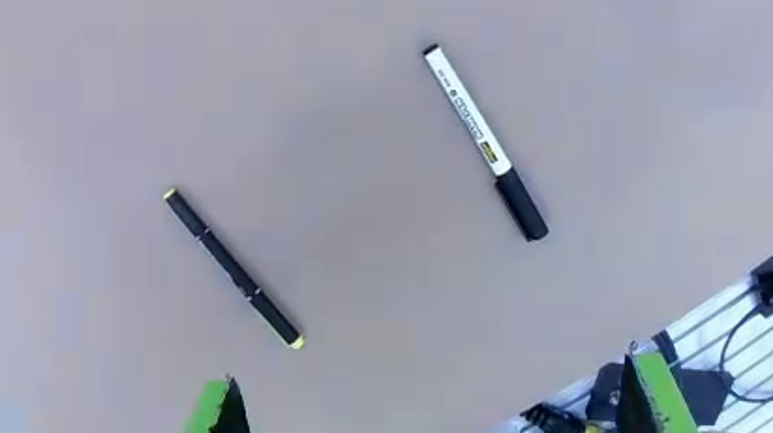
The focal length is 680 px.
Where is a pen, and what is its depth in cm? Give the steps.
Pixel: (511, 190)
Edges: (432, 47), (539, 239)
Size in pixels = sqrt((539 - 432)^2 + (239 - 47)^2) = 220 px
Actual size ≈ 13.7 cm
Depth = focal length * actual size / size in pixels = 680 * 13.7 / 220 = 42.3 cm
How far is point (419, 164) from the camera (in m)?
0.42
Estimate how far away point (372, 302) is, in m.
0.45
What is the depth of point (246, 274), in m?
0.43
